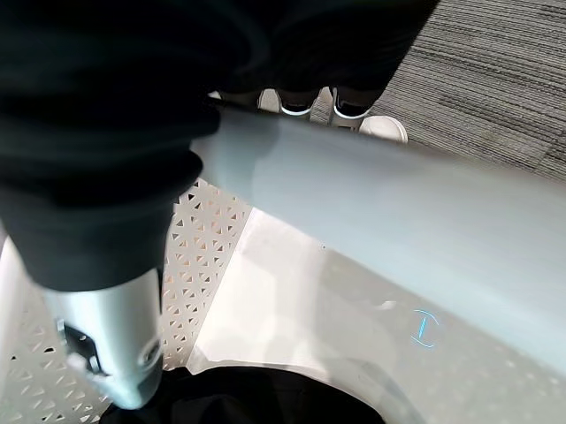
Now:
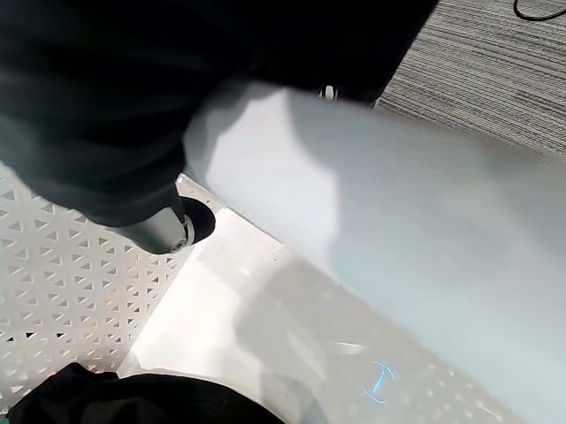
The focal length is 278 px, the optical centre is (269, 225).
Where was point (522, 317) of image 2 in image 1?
out of view
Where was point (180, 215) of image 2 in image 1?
moved
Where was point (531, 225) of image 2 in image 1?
out of view
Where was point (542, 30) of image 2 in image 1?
out of view
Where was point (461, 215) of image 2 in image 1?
out of view
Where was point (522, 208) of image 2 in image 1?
out of view
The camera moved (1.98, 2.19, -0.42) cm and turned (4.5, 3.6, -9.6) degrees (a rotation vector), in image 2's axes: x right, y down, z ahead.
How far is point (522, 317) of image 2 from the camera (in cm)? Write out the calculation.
In image 1: out of view, so can't triangulate
Depth ≈ 4.0 cm
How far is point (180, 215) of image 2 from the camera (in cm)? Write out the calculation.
In image 1: it moved, so can't triangulate
Depth ≈ 8.6 cm
